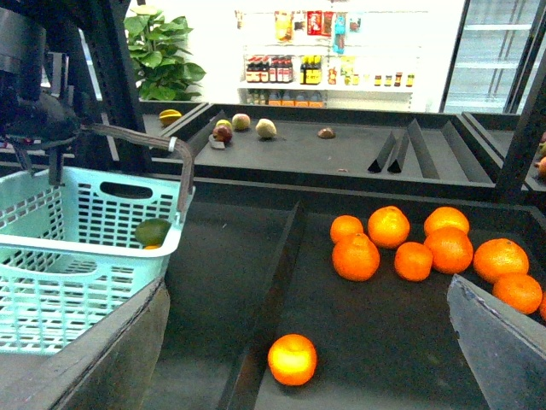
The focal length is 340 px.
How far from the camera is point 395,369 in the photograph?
54.2cm

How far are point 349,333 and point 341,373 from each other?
3.26 inches

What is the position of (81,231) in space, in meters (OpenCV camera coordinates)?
(-0.415, 0.049, 0.730)

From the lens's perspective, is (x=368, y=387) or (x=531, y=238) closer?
(x=368, y=387)

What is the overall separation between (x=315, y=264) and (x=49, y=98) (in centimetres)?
57.4

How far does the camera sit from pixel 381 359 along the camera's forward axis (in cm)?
55.8

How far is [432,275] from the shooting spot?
721mm

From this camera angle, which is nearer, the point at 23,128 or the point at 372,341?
the point at 23,128

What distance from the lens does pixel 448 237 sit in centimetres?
70.9

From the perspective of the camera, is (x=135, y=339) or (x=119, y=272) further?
(x=119, y=272)

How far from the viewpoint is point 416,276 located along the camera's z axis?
688 mm

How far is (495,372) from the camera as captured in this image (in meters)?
0.08

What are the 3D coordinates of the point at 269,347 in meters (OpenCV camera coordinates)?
(-0.007, 0.233, 0.572)

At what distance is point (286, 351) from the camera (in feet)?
1.68

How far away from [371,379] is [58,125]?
0.57 metres

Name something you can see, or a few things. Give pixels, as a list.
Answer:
- back shelf (257, 128)
- basket (78, 266)

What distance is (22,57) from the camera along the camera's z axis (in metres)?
0.35

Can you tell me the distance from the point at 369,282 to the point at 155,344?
26.66 inches
